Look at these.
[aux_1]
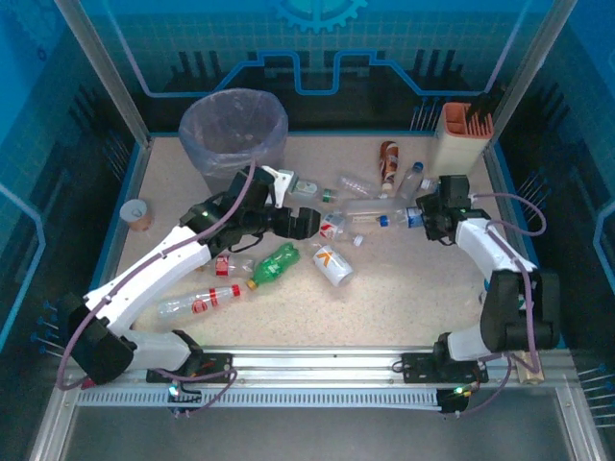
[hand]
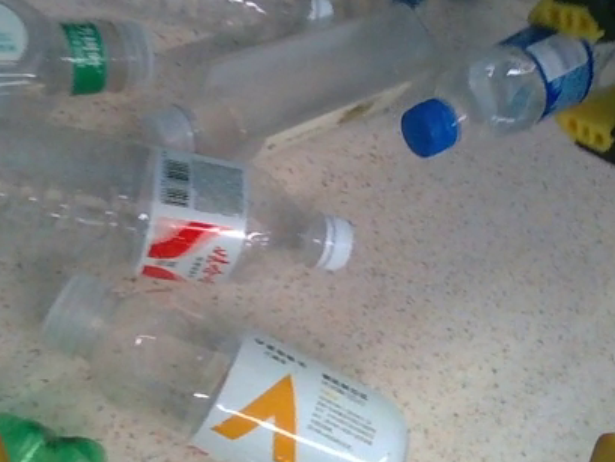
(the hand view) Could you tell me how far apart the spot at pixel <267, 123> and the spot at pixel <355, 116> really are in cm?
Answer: 9.0 cm
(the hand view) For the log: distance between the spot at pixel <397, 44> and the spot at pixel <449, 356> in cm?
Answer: 21.3 cm
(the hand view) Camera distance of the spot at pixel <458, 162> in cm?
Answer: 45.6 cm
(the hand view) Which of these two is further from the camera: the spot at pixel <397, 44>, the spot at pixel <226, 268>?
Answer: the spot at pixel <397, 44>
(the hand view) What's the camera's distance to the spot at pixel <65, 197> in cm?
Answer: 26.5 cm
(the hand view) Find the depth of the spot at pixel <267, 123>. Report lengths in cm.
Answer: 33.4 cm
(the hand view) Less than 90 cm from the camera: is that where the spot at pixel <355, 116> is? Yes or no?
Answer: yes
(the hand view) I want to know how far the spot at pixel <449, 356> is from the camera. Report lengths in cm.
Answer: 39.5 cm
